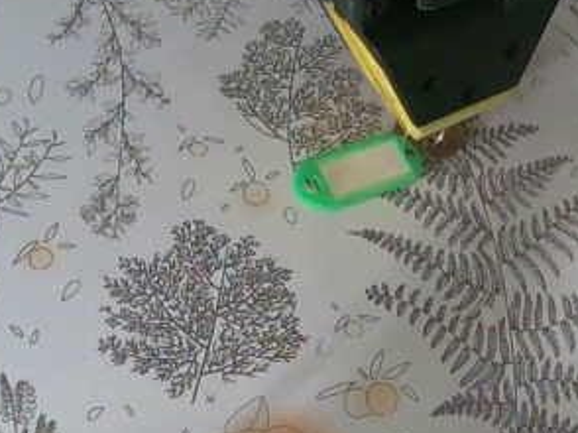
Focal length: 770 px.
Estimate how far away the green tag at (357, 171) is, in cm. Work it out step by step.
True size ≈ 2.1 cm
Edge pixels: (349, 145), (367, 198)
Size in pixels = √((367 − 349)² + (198 − 145)²) = 56 px
Distance = focal length × true size ÷ size in pixels = 770 × 2.1 ÷ 56 = 28.9 cm
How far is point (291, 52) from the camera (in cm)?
28.8
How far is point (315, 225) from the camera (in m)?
0.261
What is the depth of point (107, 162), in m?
0.255
